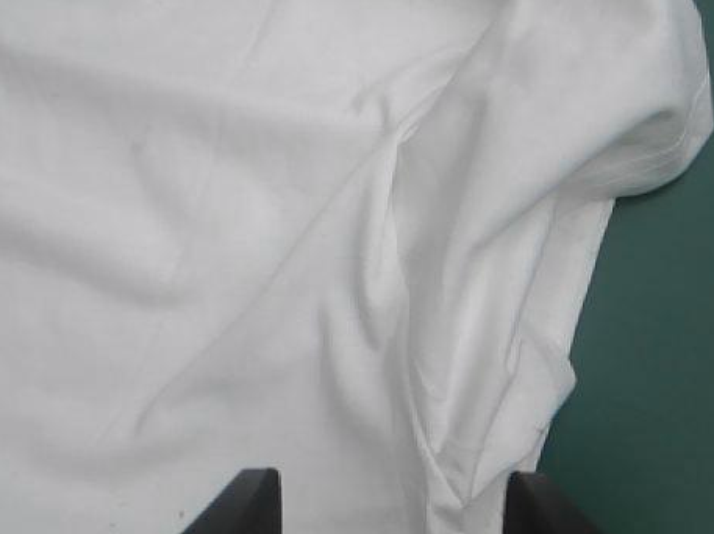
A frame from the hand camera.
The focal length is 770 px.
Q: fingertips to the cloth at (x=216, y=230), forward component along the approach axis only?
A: 20.1cm.
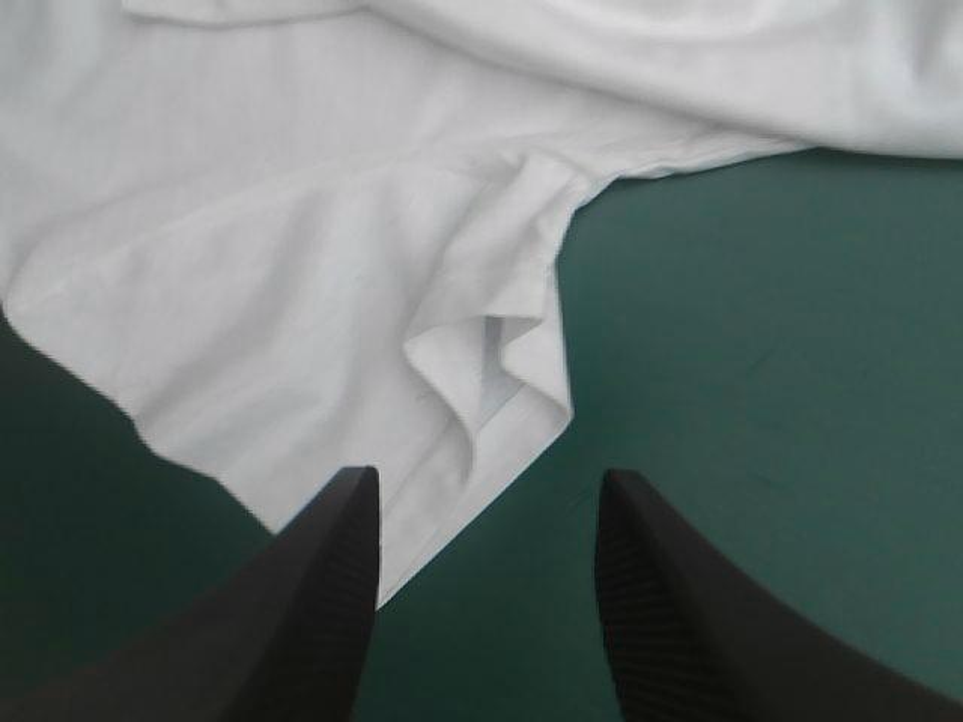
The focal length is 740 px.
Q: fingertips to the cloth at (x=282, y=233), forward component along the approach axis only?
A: 18.1cm.
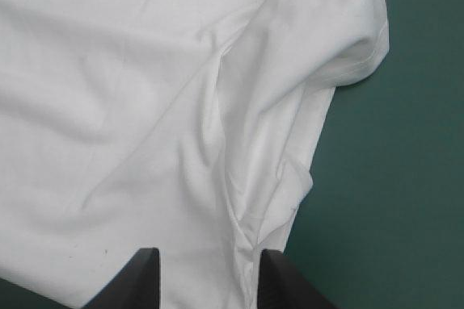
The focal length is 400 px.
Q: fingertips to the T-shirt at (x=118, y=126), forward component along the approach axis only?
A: 19.4cm.
